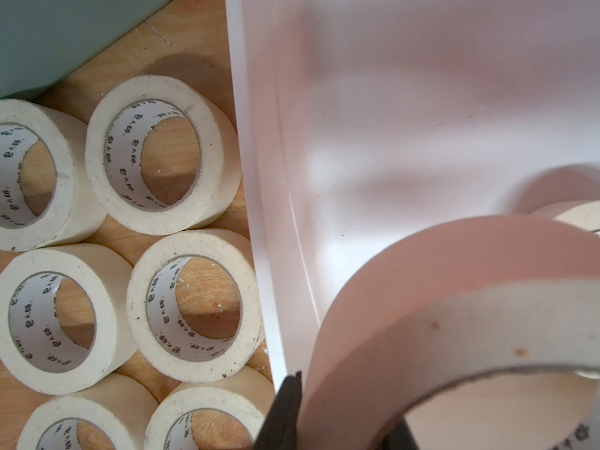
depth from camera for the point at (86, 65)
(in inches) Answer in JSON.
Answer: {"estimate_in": 11.0}
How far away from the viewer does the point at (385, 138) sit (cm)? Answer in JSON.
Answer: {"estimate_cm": 22.9}
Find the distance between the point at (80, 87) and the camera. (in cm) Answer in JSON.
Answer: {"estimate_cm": 28.3}
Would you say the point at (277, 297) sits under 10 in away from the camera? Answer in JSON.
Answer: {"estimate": true}
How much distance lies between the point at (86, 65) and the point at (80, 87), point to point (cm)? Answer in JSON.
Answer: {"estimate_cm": 1.9}
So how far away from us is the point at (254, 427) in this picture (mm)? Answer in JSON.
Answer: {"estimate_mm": 233}
